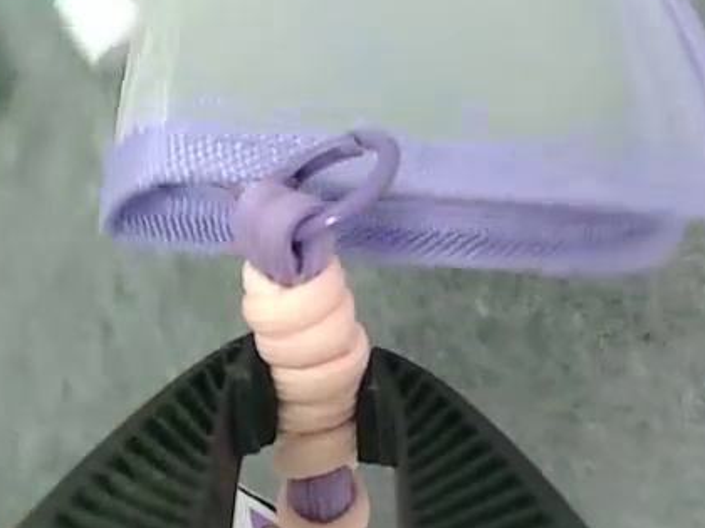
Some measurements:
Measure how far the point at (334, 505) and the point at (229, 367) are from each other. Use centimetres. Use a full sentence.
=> The direct distance between the point at (334, 505) and the point at (229, 367) works out to 3.0 cm.
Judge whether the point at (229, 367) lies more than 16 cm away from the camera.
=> nope
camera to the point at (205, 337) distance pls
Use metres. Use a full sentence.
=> From where the picture was taken, the point at (205, 337) is about 0.229 m away.
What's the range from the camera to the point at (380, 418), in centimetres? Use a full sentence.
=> From the viewpoint of this photo, the point at (380, 418) is 11.6 cm away.
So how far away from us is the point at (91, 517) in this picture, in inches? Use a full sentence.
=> The distance between the lens and the point at (91, 517) is 3.5 in.
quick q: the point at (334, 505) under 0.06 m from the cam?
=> nope
